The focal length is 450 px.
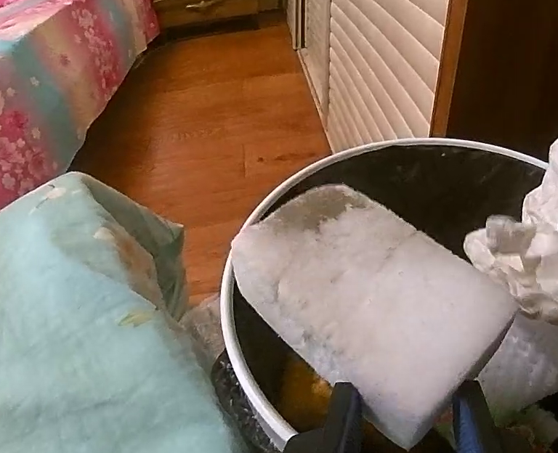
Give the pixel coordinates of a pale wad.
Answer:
(551, 242)

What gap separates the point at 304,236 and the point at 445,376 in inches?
2.16

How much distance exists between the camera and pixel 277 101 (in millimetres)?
1356

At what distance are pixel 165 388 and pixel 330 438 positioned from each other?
10.5cm

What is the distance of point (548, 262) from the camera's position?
0.434 feet

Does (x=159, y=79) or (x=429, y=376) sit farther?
(x=159, y=79)

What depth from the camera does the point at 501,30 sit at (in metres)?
0.260

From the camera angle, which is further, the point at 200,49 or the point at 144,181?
the point at 200,49

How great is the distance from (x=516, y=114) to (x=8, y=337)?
34.7 centimetres

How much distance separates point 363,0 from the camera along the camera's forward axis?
0.640 metres

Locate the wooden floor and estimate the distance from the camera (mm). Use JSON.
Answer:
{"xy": [209, 112], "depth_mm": 1343}

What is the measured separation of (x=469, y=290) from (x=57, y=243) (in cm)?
21.8

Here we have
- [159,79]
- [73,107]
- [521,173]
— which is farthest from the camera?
[159,79]

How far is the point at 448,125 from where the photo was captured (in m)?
0.312

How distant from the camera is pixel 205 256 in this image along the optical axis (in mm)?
906

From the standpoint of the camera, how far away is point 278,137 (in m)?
1.201

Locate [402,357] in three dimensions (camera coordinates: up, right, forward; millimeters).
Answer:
(-31, 28, 103)

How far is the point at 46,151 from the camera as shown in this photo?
2.695 feet

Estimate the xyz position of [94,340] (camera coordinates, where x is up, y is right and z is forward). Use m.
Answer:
(-0.045, -0.082, 0.186)
